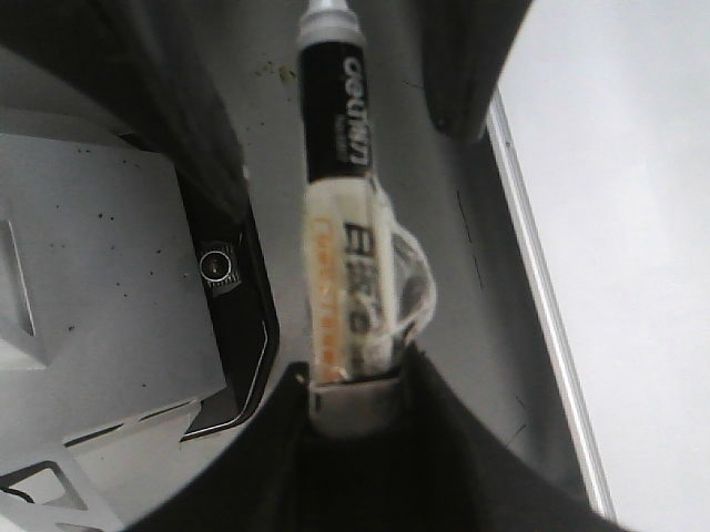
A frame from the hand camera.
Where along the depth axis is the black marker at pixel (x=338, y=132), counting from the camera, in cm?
I'd estimate 12.2 cm.

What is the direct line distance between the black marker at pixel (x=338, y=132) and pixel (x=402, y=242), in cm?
About 3.0 cm.

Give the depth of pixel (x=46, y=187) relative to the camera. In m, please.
Close to 0.566 m.

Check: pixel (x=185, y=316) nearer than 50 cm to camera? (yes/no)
No

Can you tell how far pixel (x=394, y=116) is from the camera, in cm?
108.6 cm.

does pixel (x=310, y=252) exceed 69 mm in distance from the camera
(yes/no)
Yes

